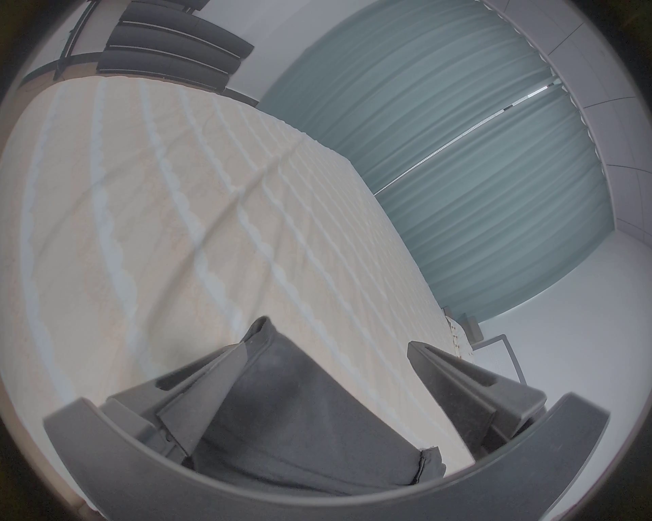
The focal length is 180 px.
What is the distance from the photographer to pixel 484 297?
52.35 inches

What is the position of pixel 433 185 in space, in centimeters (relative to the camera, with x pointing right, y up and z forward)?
(86.9, 60.9, 121.1)

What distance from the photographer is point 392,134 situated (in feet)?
3.888

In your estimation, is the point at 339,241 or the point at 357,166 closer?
the point at 339,241

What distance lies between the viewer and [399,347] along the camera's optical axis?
1.138ft

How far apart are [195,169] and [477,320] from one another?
230.5 cm

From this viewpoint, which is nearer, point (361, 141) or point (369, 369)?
point (369, 369)

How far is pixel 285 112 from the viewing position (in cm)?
144.4

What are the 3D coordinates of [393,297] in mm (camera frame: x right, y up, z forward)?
(186, -101, 456)

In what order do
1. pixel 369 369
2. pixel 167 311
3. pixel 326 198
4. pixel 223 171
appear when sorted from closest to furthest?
pixel 167 311
pixel 223 171
pixel 369 369
pixel 326 198

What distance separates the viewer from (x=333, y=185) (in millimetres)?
536

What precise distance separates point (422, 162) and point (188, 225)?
157.5 cm

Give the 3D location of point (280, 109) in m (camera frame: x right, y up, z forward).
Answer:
(-0.461, 1.580, 1.449)

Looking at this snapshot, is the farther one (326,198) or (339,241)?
(326,198)

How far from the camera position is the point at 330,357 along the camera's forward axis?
0.649 feet

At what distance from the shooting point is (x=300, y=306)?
7.98 inches

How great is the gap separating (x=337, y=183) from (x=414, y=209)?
1047mm

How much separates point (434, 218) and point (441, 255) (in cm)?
32.9

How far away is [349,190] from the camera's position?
2.186ft

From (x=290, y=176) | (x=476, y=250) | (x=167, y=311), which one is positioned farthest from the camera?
(x=476, y=250)

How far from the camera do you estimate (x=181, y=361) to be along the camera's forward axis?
8.9 cm

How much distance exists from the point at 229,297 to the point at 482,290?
198.5 cm

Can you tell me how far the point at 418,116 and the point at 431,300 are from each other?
1407 millimetres
